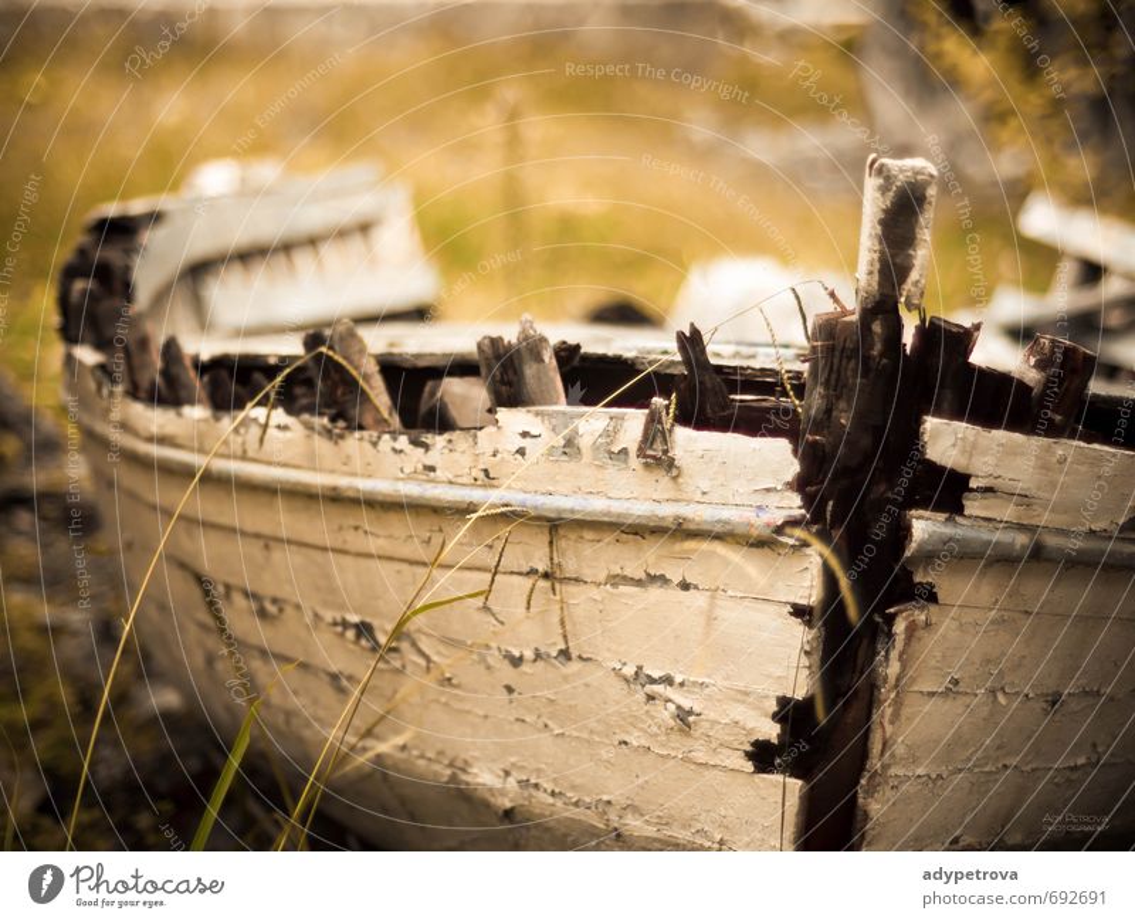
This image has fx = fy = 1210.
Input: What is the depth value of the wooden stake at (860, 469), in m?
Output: 1.51 metres
